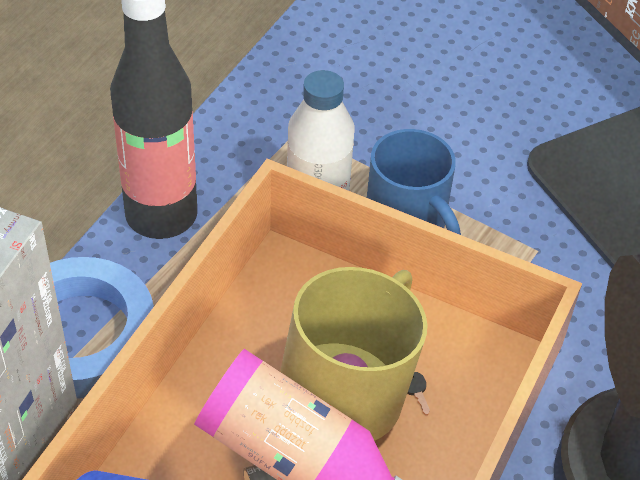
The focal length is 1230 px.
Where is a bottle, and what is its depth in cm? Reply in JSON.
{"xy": [153, 126], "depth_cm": 90.8}
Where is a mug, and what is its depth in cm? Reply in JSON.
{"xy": [362, 330], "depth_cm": 89.7}
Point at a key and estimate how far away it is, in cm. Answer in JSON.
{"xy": [419, 390], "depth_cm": 91.1}
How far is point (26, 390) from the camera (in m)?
0.787
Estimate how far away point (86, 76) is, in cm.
242.8
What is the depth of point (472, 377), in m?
0.924
